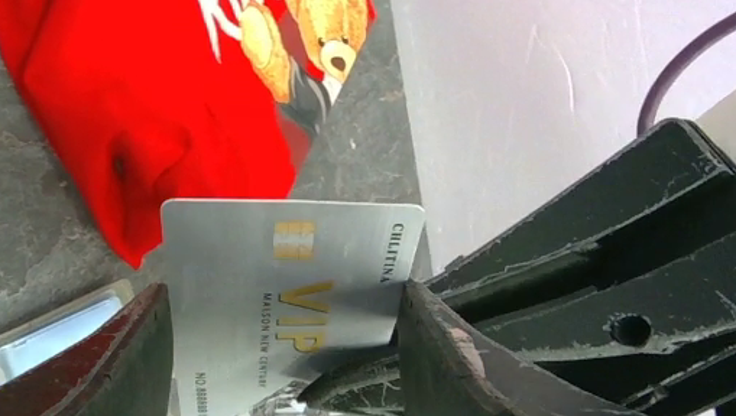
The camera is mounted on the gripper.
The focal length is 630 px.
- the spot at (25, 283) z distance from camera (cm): 26
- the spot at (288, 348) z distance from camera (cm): 15
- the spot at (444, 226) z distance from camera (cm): 74
